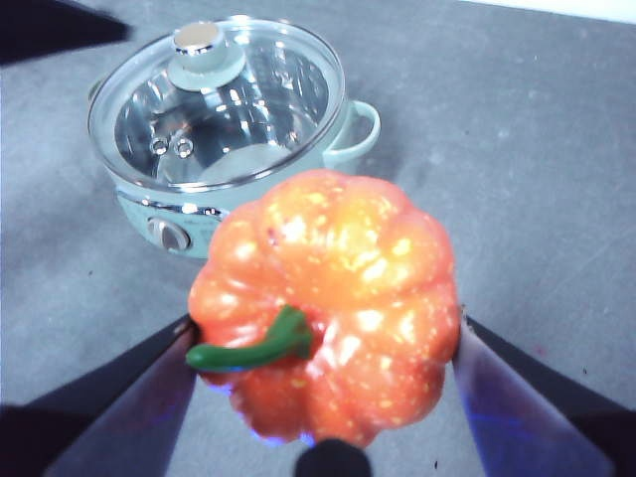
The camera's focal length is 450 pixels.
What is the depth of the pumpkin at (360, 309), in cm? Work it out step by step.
Real size ≈ 7.6 cm
Opposite edges: (190, 296), (458, 317)
Size in pixels = √((458 - 190)² + (317 - 296)²) = 269 px
Distance = focal length · real size / size in pixels = 450 · 7.6 / 269 = 12.7 cm
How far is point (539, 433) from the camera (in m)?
0.098
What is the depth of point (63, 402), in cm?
8.4
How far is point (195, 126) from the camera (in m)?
0.528
